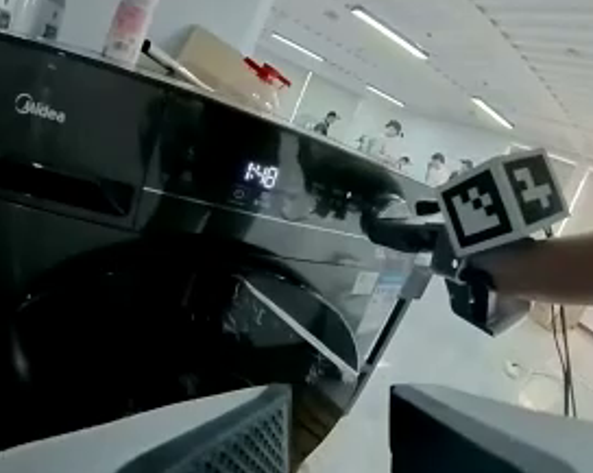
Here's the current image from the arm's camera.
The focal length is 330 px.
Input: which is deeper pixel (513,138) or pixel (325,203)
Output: pixel (513,138)
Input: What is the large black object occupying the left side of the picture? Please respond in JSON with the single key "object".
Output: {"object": "washing machine"}
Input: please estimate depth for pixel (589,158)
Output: 13.8 ft
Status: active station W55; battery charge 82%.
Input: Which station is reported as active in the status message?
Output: W55
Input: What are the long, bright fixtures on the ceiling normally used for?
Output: Lighting the room
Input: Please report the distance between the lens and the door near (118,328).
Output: 1.0 ft
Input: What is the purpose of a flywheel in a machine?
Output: Storing rotational energy
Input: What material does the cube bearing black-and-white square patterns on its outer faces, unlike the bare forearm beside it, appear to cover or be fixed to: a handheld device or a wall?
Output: A handheld device
